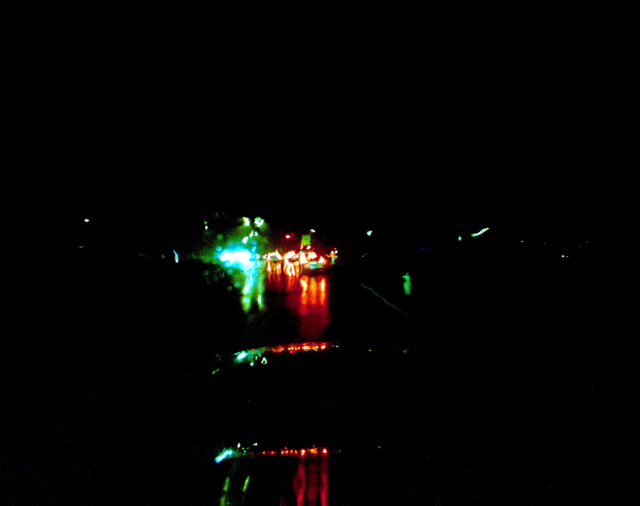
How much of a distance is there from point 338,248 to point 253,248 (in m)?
23.8

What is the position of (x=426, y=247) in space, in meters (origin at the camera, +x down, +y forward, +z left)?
(-0.23, 13.04, -5.57)

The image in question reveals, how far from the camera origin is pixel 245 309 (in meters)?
6.46

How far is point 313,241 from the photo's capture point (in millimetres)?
68141

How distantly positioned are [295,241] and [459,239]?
5944 cm

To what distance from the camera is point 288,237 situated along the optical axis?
2613 inches

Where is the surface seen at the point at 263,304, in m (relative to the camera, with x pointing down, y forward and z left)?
(1.53, 7.04, 1.79)

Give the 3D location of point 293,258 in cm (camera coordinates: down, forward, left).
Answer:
(113, 4168, 537)

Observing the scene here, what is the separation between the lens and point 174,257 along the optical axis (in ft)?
196

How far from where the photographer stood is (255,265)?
6121cm

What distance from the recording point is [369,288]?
981 centimetres

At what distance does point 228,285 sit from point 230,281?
1.43m

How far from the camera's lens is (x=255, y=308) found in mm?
6503

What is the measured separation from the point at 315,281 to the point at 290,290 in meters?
7.02

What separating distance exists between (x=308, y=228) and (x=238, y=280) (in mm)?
55011

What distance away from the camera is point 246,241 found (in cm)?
6020

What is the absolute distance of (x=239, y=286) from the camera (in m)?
10.9
